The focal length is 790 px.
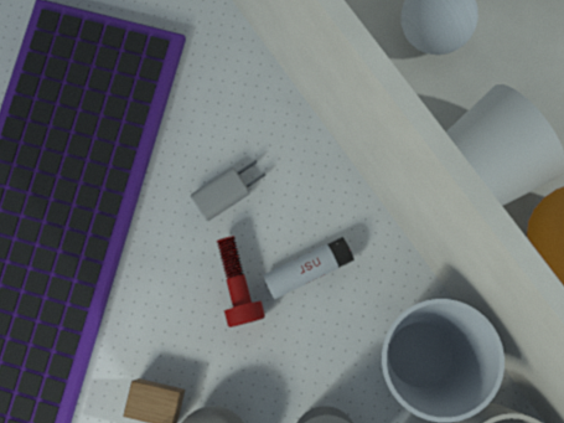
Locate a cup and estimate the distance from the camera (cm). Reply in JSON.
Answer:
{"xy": [443, 360], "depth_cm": 61.4}

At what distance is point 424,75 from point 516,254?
0.899 ft

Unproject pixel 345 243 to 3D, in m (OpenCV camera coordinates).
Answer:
(0.049, 0.025, 0.613)

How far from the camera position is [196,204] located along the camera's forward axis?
2.049 ft

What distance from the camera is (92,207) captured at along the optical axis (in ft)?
2.054

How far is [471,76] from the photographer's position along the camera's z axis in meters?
0.647

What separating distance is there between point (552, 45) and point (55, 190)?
41.9cm

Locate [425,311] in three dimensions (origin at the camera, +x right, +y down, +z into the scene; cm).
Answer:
(10.1, 7.0, 55.6)

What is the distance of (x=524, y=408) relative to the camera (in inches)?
24.03

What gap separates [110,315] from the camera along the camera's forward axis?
0.630m

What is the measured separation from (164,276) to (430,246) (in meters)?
0.213

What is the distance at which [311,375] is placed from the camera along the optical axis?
619mm

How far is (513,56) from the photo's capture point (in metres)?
0.648

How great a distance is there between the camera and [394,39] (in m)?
0.653

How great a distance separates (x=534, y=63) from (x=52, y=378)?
459mm
